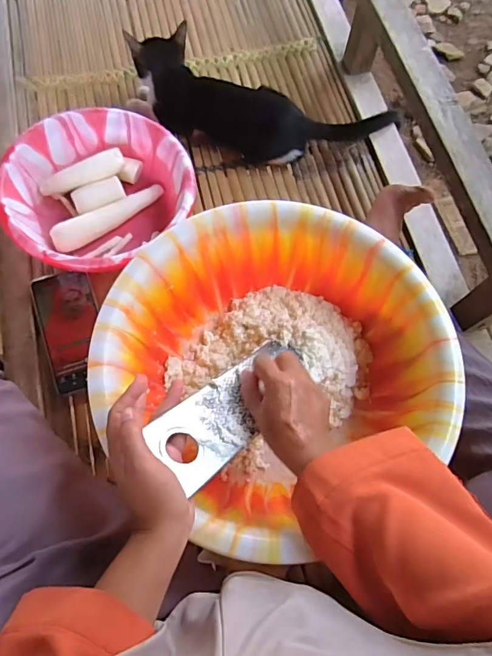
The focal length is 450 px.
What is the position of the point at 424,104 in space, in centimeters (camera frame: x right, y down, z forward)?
(23.3, -29.1, 58.2)

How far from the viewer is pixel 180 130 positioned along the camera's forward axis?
28.96 inches

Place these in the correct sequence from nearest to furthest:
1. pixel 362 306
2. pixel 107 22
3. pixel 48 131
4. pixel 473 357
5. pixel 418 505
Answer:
pixel 418 505, pixel 473 357, pixel 362 306, pixel 48 131, pixel 107 22

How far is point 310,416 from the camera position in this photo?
1.393 ft

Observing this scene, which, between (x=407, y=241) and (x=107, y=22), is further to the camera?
(x=107, y=22)

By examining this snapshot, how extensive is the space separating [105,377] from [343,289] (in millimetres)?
320

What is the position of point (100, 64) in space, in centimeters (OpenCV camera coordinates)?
(-25.9, -46.8, 79.5)

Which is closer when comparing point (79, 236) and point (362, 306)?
point (362, 306)

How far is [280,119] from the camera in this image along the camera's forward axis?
69.5cm

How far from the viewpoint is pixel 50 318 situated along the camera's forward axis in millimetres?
604

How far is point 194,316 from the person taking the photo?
0.61 metres

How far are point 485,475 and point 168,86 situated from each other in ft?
2.25

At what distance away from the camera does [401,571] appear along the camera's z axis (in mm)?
339

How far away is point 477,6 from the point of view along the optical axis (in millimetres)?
1610

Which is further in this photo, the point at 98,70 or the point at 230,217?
the point at 98,70

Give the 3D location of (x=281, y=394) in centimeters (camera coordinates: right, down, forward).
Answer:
(3.4, 6.3, 42.7)

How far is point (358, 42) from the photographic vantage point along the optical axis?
0.75 metres

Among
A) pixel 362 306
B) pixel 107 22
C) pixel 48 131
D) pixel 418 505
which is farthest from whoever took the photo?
pixel 107 22

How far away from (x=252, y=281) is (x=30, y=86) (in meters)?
0.53

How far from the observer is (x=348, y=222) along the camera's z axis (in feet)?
1.77

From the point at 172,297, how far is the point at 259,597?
34.1 centimetres

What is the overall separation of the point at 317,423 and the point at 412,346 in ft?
0.57

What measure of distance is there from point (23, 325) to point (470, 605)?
57.0cm
